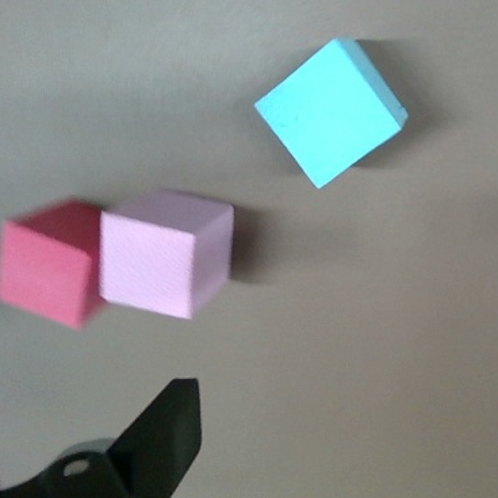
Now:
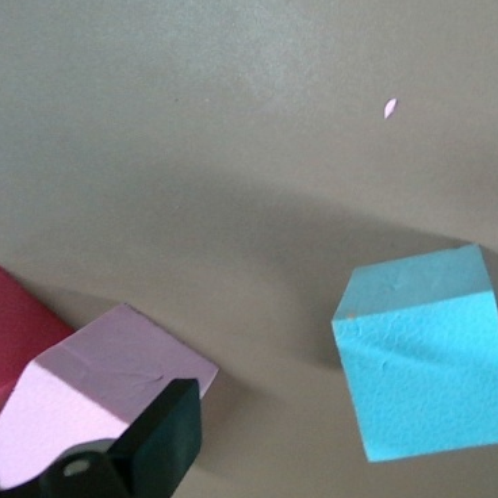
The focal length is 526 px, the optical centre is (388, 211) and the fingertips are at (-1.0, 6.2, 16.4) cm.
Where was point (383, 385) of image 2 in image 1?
[299, 130]
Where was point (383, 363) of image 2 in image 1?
[295, 117]
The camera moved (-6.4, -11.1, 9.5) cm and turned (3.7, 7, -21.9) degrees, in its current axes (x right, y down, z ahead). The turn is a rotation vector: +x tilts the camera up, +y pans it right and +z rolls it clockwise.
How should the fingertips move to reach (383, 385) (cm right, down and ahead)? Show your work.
Match in image 1: (299, 130)
Lens distortion: small
Corrected for the turn = (299, 130) rotated by (-3.7, -7, 21.9) degrees = (265, 122)
Disparity in y = 122 − 385 = -263 px
Pixels from centre = 122 − 211 = -89 px
Depth = (focal length × move down − pixels from centre × move ahead) / disparity = (526 × (-11.1) − (-89) × 9.5) / (-263) = (-5838.6 − (-845.5)) / (-263) = -4993.1 / (-263) = 19.0 cm
Right of the camera = (x − centre x) × depth / focal length = (383 − 388) × 19.0 / 526 = -0.2 cm
Down from the camera = (y − centre y) × depth / focal length = (385 − 211) × 19.0 / 526 = 6.3 cm
From the fingertips = (right, down, depth) − fingertips = (-0.2, 6.3, 19.0) − (-1.0, 6.2, 16.4) = (0.8, 0.1, 2.6) cm
Between the fingers? no
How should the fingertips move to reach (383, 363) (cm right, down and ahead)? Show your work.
Match in image 1: (295, 117)
Lens distortion: small
Corrected for the turn = (295, 117) rotated by (-3.7, -7, 21.9) degrees = (266, 109)
Disparity in y = 109 − 363 = -254 px
Pixels from centre = 109 − 211 = -102 px
Depth = (focal length × move down − pixels from centre × move ahead) / disparity = (526 × (-11.1) − (-102) × 9.5) / (-254) = (-5838.6 − (-969)) / (-254) = -4869.6 / (-254) = 19.2 cm
Right of the camera = (x − centre x) × depth / focal length = (383 − 388) × 19.2 / 526 = -0.2 cm
Down from the camera = (y − centre y) × depth / focal length = (363 − 211) × 19.2 / 526 = 5.5 cm
From the fingertips = (right, down, depth) − fingertips = (-0.2, 5.5, 19.2) − (-1.0, 6.2, 16.4) = (0.8, -0.7, 2.8) cm
Between the fingers? no
